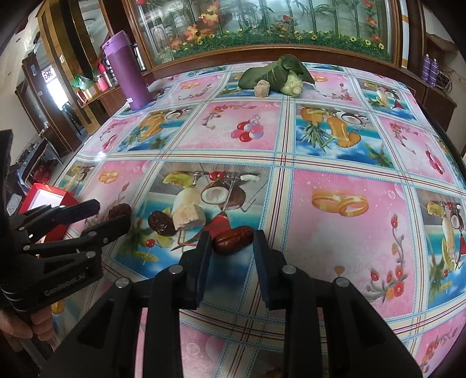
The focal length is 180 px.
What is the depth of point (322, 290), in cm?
6.4
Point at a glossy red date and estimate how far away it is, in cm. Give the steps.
Pixel: (233, 239)
Edges: (229, 228), (238, 251)
Apparent span = sqrt((238 - 229)**2 + (251 - 228)**2) = 25 px
Real span ~ 1.8 cm
Distance = focal length * real span / apparent span = 180 * 1.8 / 25 = 13.0 cm
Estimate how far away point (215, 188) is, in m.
0.164
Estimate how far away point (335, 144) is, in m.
0.171
